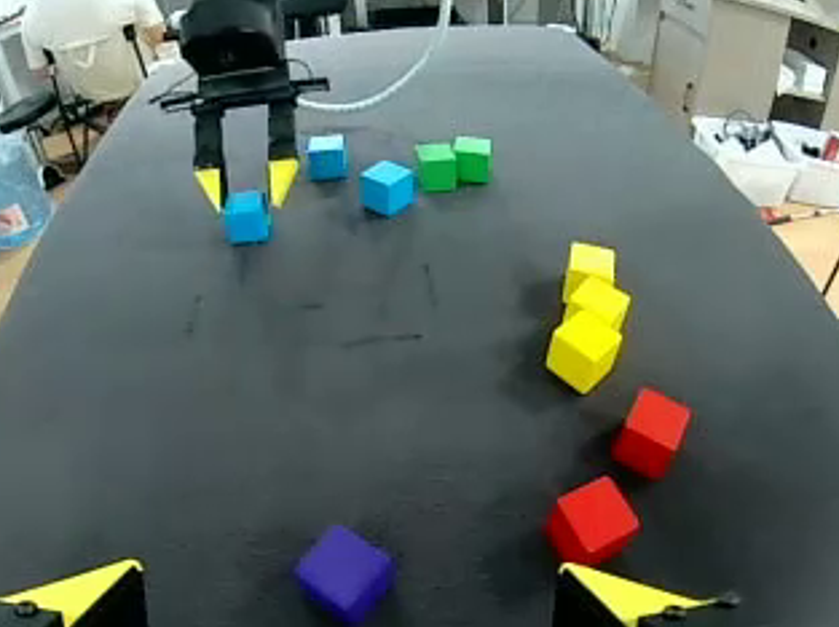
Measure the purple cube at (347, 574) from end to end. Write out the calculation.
Real size: about 3.6 cm
Opposite edges: (312, 548), (379, 598)
Size in pixels = sqrt((379 - 312)^2 + (598 - 548)^2) = 84 px
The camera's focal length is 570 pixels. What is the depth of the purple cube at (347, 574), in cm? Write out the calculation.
Distance = focal length * real size / size in pixels = 570 * 3.6 / 84 = 24.4 cm
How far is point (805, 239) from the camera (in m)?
1.546
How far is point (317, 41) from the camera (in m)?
0.785
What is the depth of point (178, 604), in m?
0.250
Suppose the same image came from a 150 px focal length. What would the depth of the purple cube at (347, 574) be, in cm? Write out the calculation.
Distance = focal length * real size / size in pixels = 150 * 3.6 / 84 = 6.4 cm
